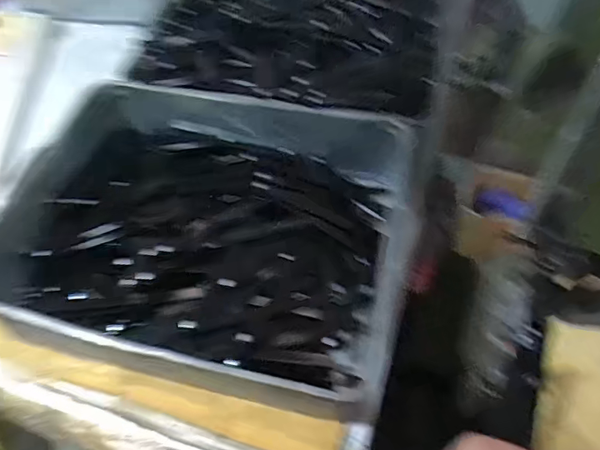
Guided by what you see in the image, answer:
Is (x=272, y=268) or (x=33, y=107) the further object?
(x=33, y=107)

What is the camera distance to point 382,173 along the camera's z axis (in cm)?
72.4

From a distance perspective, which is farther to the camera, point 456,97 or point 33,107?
point 33,107

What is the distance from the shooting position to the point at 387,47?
32.00 inches

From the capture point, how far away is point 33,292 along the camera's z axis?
0.658 meters

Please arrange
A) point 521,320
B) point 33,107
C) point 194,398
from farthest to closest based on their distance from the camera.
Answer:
point 33,107
point 194,398
point 521,320

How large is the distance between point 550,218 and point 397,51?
18.72 inches

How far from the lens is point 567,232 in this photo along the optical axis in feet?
1.289

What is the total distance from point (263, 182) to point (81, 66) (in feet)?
2.089

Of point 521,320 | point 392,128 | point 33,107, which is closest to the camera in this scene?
point 521,320

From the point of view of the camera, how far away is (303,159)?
78.4 centimetres

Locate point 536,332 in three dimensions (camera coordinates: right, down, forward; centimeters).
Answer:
(25.5, 11.6, 53.1)

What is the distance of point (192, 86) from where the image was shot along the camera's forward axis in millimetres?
806

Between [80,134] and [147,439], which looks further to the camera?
[80,134]

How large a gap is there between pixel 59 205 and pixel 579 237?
2.055ft

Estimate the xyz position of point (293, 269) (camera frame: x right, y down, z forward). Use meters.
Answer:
(-0.009, 0.059, 0.644)

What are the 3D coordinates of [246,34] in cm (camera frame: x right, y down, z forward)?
(-9.2, -32.3, 83.7)

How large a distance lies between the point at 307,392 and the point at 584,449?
29.4 cm

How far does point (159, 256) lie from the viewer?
624 mm

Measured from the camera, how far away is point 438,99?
0.770 m

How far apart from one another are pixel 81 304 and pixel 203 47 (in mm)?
473

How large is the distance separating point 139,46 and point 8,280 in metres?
0.446

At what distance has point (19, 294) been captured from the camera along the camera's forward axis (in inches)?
25.57
